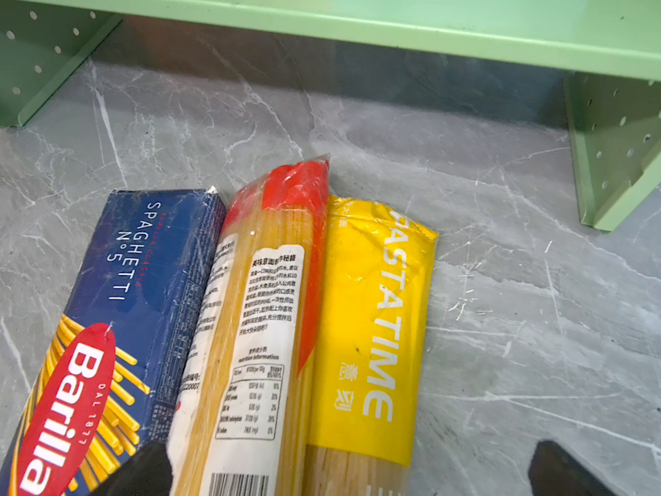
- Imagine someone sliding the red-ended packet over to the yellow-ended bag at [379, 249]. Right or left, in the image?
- right
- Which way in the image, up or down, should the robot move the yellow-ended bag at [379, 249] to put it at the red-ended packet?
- down
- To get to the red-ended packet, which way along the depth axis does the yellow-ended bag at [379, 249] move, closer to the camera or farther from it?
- closer
